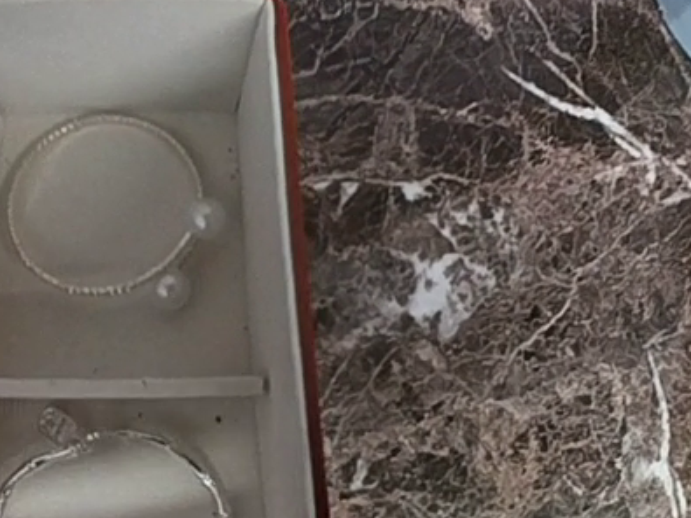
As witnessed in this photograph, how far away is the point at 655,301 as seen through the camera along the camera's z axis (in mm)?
218

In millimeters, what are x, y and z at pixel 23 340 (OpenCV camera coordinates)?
(-90, 23, 151)

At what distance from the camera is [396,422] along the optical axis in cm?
17.8

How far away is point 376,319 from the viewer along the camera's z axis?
0.18 m

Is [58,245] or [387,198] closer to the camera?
[58,245]

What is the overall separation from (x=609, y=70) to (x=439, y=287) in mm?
135

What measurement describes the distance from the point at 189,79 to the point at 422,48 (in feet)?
0.31

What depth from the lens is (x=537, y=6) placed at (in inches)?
9.30

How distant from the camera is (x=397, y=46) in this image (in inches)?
8.22

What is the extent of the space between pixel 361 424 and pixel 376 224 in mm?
62

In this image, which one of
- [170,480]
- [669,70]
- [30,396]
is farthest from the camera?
[669,70]

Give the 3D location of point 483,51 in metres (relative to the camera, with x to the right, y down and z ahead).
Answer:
(0.054, -0.080, 0.221)

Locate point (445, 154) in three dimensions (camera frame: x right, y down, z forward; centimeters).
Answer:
(3.5, -3.6, 20.4)

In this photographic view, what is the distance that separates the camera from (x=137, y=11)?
0.13 m

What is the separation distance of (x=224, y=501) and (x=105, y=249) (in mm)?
77

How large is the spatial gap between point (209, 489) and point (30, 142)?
0.11 meters

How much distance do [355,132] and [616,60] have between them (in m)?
0.14

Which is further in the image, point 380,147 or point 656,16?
point 656,16

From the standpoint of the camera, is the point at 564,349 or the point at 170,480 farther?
the point at 564,349

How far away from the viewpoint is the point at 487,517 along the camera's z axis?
17.9cm

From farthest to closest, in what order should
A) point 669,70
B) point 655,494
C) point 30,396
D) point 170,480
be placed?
1. point 669,70
2. point 655,494
3. point 170,480
4. point 30,396

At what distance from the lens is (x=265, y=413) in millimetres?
142

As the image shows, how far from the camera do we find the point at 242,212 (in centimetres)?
17.4
